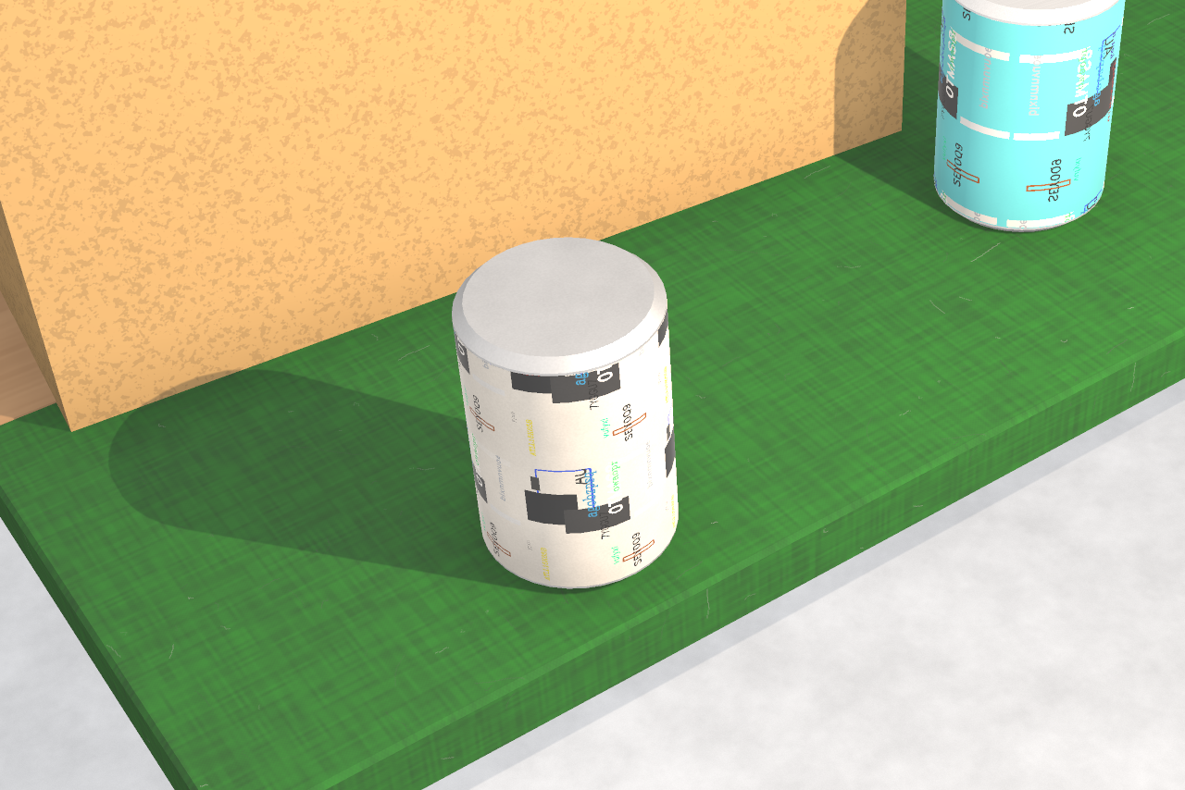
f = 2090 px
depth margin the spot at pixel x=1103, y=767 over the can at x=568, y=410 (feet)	3.1
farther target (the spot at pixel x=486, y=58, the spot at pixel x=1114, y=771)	spot at pixel x=1114, y=771
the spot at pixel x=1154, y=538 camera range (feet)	6.0
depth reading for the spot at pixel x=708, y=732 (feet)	5.6
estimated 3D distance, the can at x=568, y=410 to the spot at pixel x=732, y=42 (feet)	0.8
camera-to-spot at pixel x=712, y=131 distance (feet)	3.0
